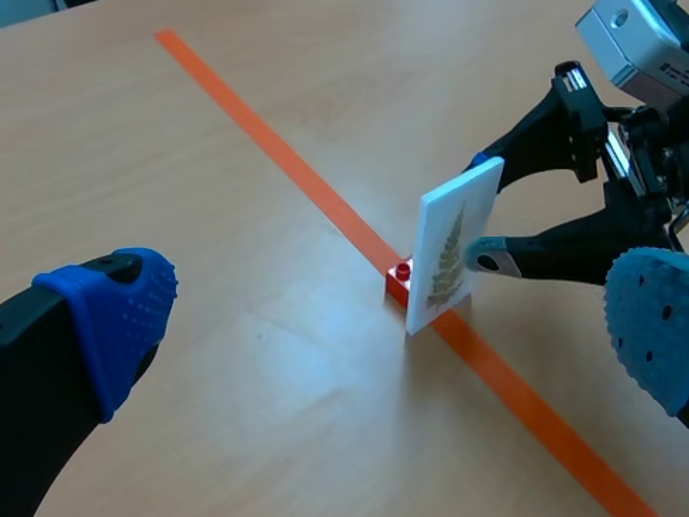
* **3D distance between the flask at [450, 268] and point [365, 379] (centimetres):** flask not found
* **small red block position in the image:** [399, 275]
